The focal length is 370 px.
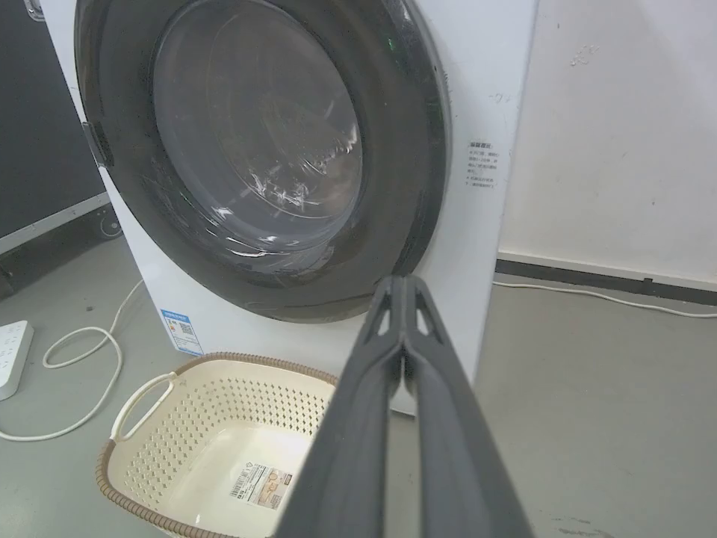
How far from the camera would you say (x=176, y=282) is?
671 mm

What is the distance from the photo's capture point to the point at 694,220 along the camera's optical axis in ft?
2.476

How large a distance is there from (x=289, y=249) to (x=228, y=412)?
33.0cm

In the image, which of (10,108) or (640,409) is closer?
(640,409)

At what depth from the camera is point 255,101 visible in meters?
0.465

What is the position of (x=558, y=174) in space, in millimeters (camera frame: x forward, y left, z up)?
(822, -474, 225)

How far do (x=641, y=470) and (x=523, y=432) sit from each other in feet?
0.625

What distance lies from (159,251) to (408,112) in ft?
1.668

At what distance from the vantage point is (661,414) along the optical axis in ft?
2.009

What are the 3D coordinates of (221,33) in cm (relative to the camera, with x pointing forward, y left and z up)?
(42.5, 15.7, 27.0)

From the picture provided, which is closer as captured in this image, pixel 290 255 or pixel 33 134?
pixel 290 255

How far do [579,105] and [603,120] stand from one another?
0.063 meters

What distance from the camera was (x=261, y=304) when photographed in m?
0.539

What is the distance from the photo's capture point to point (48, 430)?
0.697 metres

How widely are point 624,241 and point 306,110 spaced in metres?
0.827

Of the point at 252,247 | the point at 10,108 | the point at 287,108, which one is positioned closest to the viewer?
the point at 287,108

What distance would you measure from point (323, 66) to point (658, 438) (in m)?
0.782

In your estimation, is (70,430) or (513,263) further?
(513,263)

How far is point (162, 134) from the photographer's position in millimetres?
517

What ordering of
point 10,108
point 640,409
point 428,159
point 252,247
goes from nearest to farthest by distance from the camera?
point 428,159 → point 252,247 → point 640,409 → point 10,108

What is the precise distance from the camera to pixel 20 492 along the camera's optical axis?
23.71 inches

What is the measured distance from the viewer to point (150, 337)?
892mm

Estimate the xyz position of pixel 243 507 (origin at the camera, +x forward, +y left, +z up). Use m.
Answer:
(0.548, 0.168, -0.351)
